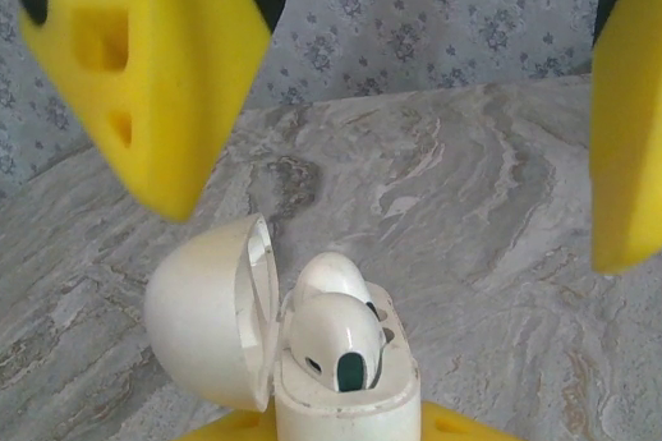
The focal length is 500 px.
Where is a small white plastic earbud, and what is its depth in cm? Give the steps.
Position in the image: (335, 331)
Edges: (326, 386), (344, 294)
Apparent size = √((344 − 326)² + (386 − 294)²) = 94 px
Real size ≈ 1.3 cm
Depth = focal length × real size ÷ apparent size = 500 × 1.3 ÷ 94 = 6.9 cm
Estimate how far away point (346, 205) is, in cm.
44.9
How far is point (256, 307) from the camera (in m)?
0.076
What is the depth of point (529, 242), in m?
0.364
